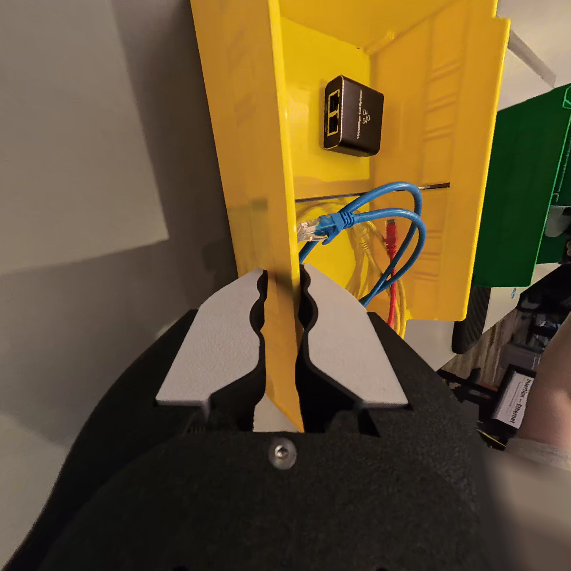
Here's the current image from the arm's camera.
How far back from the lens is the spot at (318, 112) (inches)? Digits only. 8.4
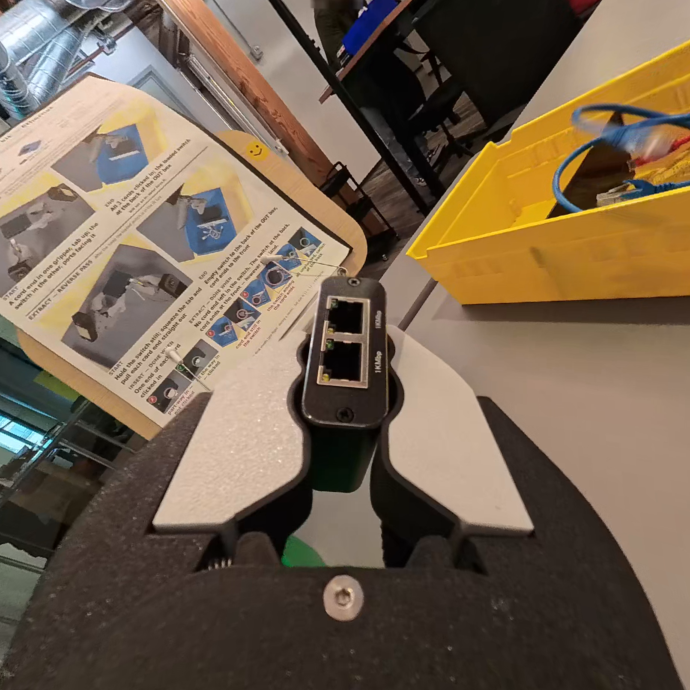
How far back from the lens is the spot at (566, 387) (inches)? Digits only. 10.9
